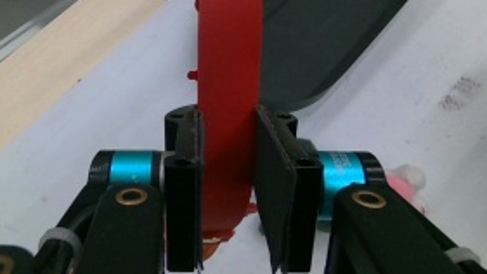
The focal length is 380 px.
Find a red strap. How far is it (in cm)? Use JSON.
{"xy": [229, 0], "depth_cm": 9.3}
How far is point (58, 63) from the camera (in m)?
0.404
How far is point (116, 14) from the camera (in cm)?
42.9
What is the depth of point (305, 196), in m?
0.077
